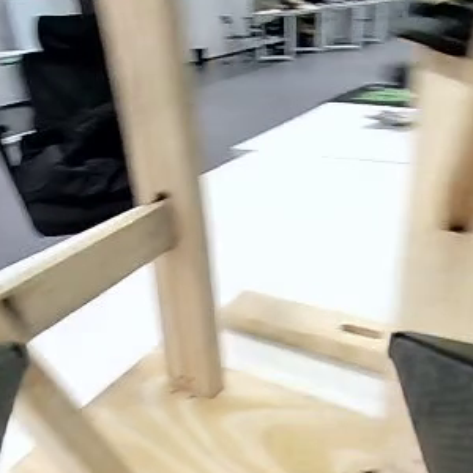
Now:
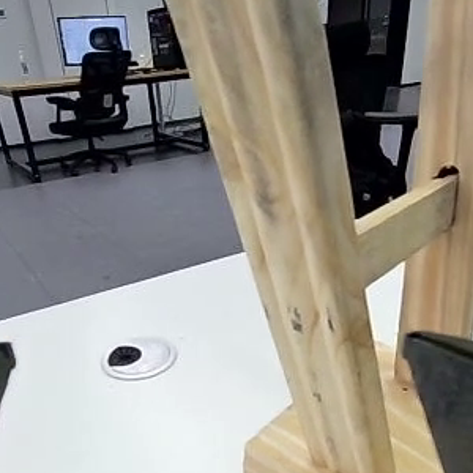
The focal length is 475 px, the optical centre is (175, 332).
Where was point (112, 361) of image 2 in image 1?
out of view
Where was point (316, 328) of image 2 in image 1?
hidden
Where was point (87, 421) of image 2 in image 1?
out of view
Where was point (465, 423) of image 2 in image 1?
on the gripper
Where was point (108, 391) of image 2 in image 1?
out of view
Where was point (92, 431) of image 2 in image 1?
out of view
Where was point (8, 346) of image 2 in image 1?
on the gripper
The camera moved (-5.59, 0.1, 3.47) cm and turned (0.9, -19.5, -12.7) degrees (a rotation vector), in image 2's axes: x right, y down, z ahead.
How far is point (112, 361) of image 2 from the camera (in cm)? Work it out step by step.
In image 1: out of view, so can't triangulate
Depth by eye ≈ 39.3 cm
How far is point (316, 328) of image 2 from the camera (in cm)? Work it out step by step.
In image 1: hidden, so can't triangulate
Depth by eye ≈ 18.3 cm
